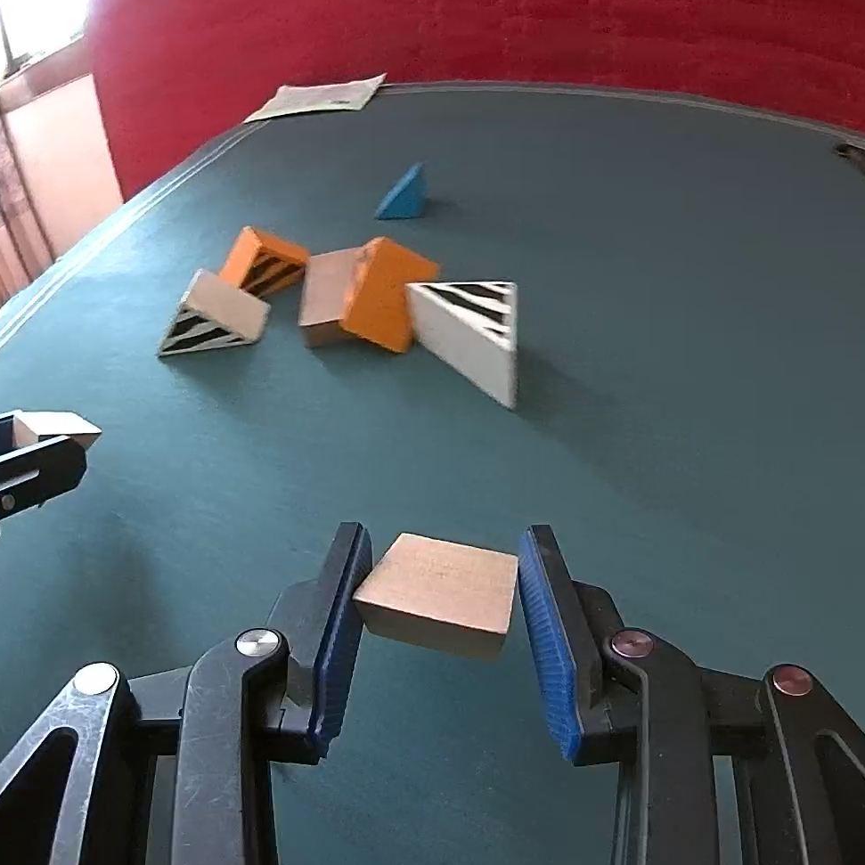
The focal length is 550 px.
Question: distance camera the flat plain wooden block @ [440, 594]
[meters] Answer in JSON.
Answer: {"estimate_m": 0.105}

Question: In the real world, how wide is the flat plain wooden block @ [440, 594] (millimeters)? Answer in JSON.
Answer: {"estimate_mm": 30}

